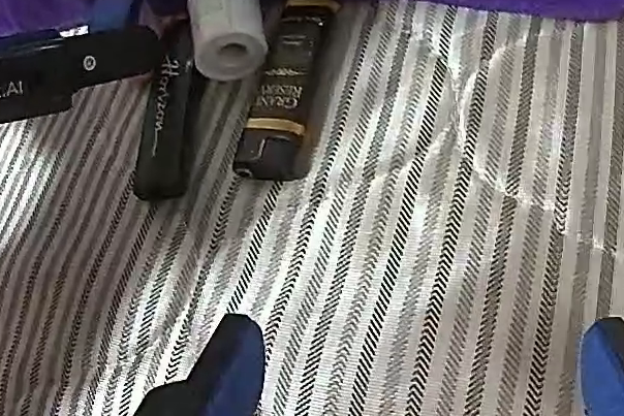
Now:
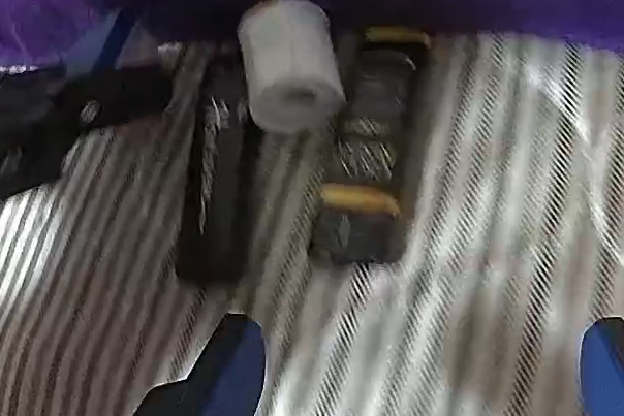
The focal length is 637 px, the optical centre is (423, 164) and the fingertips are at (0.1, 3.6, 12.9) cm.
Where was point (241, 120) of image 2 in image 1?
[188, 70]
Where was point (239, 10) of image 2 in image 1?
out of view
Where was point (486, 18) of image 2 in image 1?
out of view
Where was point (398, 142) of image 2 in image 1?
[307, 82]
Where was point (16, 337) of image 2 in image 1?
[1, 258]
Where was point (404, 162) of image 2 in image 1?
[311, 97]
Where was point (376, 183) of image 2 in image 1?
[288, 114]
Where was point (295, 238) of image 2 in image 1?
[226, 161]
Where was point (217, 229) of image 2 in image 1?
[167, 157]
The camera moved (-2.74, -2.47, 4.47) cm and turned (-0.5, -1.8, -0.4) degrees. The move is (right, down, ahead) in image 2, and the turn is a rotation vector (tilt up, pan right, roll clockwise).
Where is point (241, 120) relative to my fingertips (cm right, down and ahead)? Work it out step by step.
In image 1: (188, 70)
Lens distortion: too large to triangulate
Estimated depth ≈ 19.2 cm
Right of the camera ≈ -5.7 cm
Down from the camera ≈ -1.4 cm
Offset = (right, down, depth) - fingertips = (-5.7, -1.4, 19.2) - (0.1, 3.6, 12.9) = (-5.8, -5.0, 6.3) cm
Would closing now pinch that exact spot? no
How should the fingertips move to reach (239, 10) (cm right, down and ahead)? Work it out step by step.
In image 1: out of view, so can't triangulate
Estimated depth ≈ 20.3 cm
Right of the camera ≈ -6.2 cm
Down from the camera ≈ -5.2 cm
Offset = (right, down, depth) - fingertips = (-6.2, -5.2, 20.3) - (0.1, 3.6, 12.9) = (-6.3, -8.8, 7.4) cm
Would closing now pinch that exact spot? no
